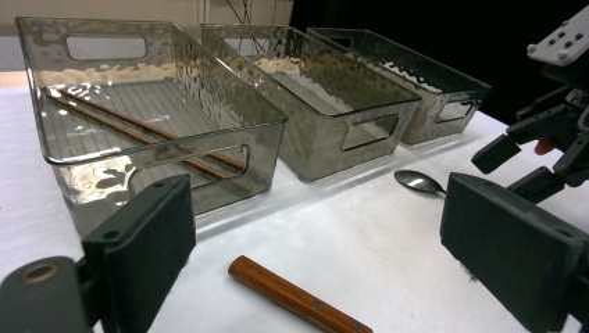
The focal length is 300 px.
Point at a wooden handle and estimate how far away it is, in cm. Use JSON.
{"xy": [293, 299], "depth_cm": 18.8}
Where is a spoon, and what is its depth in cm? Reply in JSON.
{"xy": [411, 178], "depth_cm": 33.8}
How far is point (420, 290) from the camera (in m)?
0.225
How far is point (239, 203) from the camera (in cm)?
26.1
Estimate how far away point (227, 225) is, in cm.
23.9
